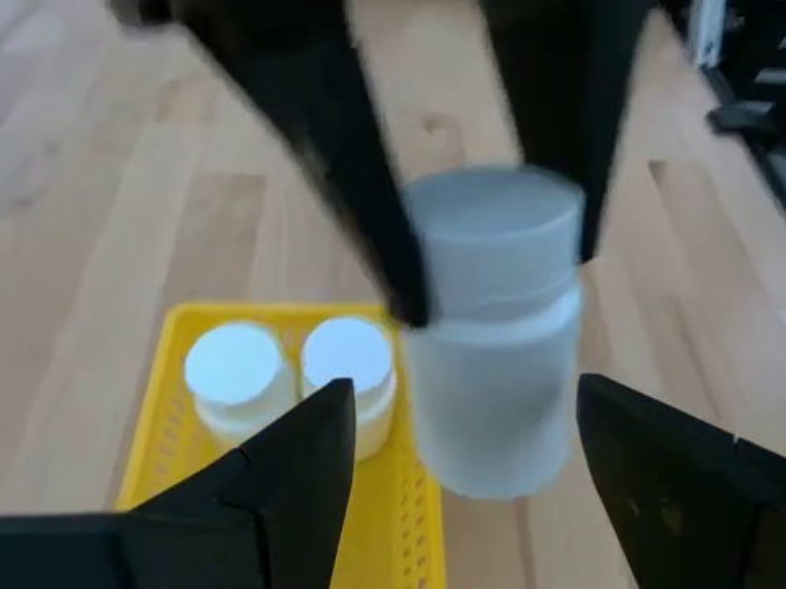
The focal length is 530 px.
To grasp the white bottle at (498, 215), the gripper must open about 1.4in.
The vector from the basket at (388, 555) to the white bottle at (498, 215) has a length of 7.4in.
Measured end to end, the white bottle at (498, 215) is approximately 3.0in.
